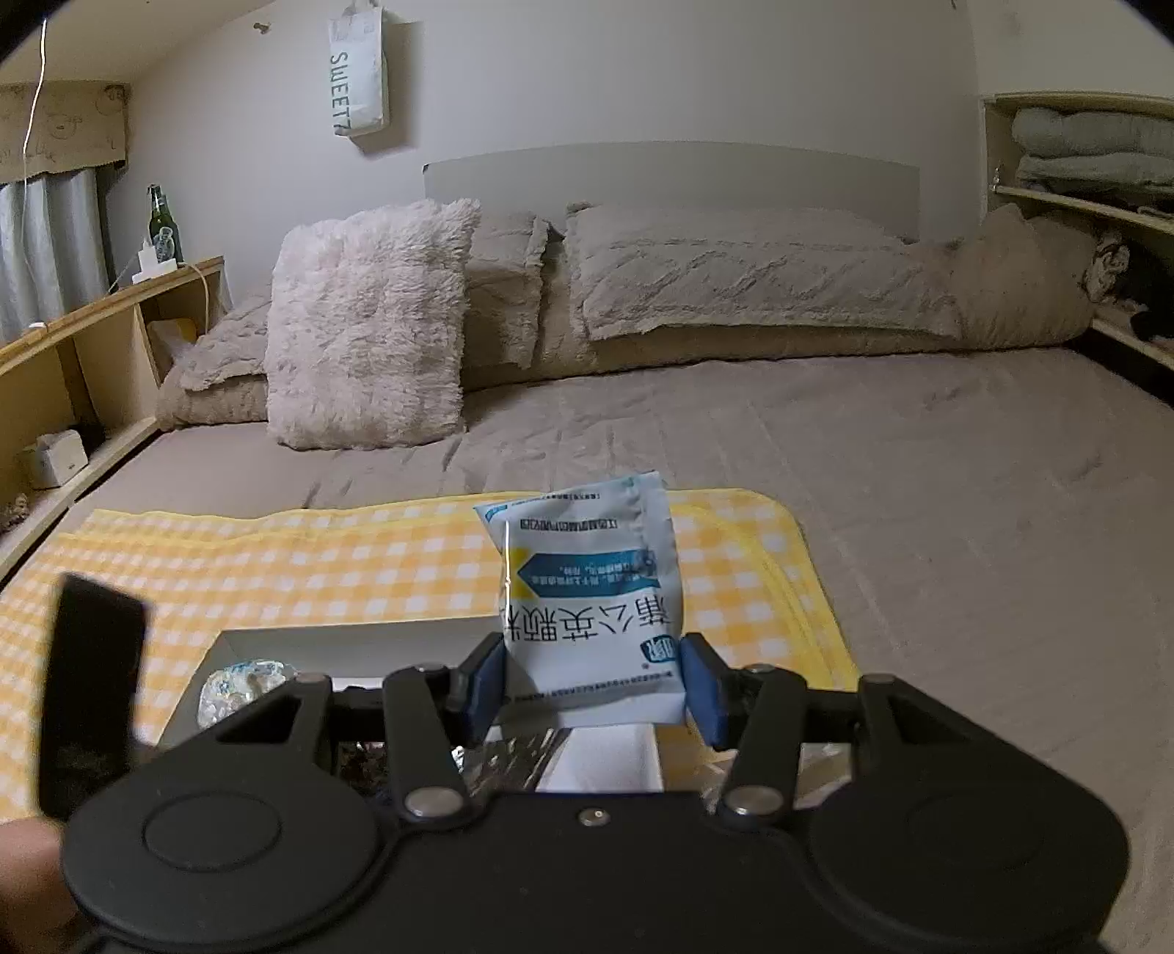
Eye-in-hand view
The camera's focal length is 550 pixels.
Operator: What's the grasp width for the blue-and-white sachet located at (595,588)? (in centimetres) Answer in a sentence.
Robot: To fit around the blue-and-white sachet located at (595,588), the fingers should spread 4.6 centimetres.
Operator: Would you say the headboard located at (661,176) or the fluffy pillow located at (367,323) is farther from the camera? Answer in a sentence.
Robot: Checking the headboard located at (661,176) against the fluffy pillow located at (367,323), the farther from the camera turns out to be the headboard.
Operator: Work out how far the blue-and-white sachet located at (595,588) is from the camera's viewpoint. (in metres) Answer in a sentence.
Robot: From where the picture was taken, the blue-and-white sachet located at (595,588) is about 0.139 metres away.
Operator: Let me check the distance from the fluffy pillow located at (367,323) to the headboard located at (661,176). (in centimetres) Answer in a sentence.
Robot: The distance of the fluffy pillow located at (367,323) from the headboard located at (661,176) is about 72.6 centimetres.
